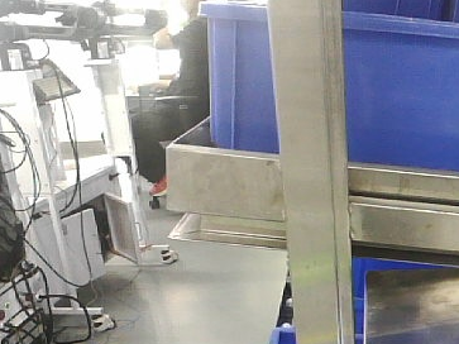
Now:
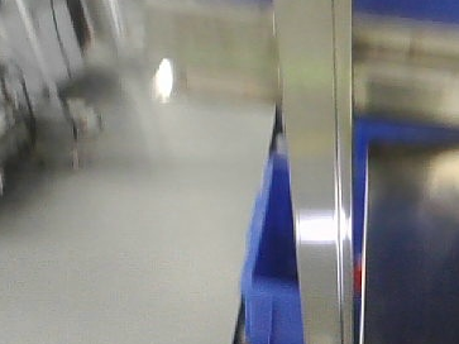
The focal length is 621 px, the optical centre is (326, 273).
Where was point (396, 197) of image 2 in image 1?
[393, 312]
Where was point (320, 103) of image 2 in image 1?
[319, 237]
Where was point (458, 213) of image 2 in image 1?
[454, 321]
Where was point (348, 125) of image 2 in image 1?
[346, 258]
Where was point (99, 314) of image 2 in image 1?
out of view
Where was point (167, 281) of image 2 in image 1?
out of view
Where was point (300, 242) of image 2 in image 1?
out of view
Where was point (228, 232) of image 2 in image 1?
out of view
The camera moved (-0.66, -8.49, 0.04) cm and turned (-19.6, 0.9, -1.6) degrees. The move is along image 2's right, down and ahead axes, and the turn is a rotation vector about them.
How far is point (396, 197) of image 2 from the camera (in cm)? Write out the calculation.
Same point in image 1: (393, 312)
Lens distortion: small
With the camera's turn undone = (393, 312) rotated by (19.6, -0.9, 1.6) degrees = (387, 97)
Shift in y = 97 - 197 = -100 px
Pixels from centre = 97 - 273 = -176 px
Depth = (focal length * move down - pixels from centre * move ahead) / shift = (621 * (-8.49) - (-176) * 0.04) / (-100) = (-5272.29 - (-7.04)) / (-100) = -5265.25 / (-100) = 52.7 cm
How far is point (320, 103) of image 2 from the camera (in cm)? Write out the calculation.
Same point in image 1: (319, 237)
Lens distortion: small
With the camera's turn undone = (319, 237) rotated by (19.6, -0.9, 1.6) degrees = (312, 10)
Shift in y = 10 - 103 = -93 px
Pixels from centre = 10 - 273 = -263 px
Depth = (focal length * move down - pixels from centre * move ahead) / shift = (621 * (-8.49) - (-263) * 0.04) / (-93) = (-5272.29 - (-10.52)) / (-93) = -5261.77 / (-93) = 56.6 cm
